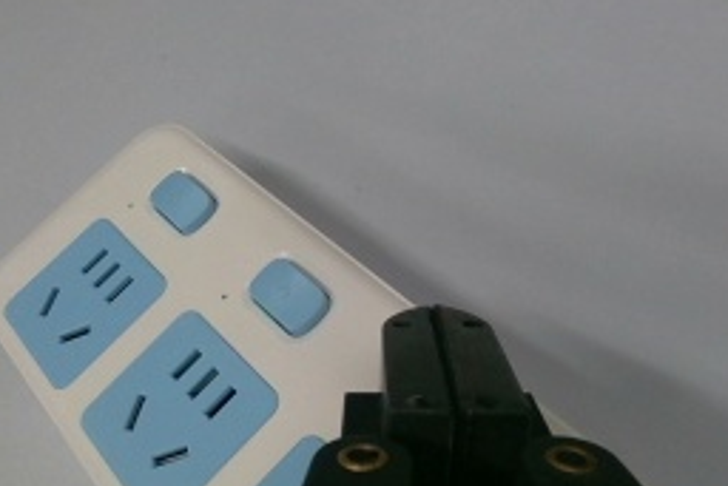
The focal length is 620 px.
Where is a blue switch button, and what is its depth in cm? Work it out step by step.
Position in the image: (291, 297)
Opposite edges: (270, 316), (311, 275)
Size in pixels = √((311 − 270)² + (316 − 275)²) = 58 px
Actual size ≈ 1.2 cm
Depth = focal length × actual size / size in pixels = 620 × 1.2 / 58 = 12.8 cm
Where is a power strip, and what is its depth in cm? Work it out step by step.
Position in the image: (183, 314)
Opposite edges: (84, 465), (283, 208)
Size in pixels = √((283 − 84)² + (465 − 208)²) = 325 px
Actual size ≈ 6.9 cm
Depth = focal length × actual size / size in pixels = 620 × 6.9 / 325 = 13.2 cm
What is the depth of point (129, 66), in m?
0.227
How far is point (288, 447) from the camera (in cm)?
11.6
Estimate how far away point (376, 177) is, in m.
0.175
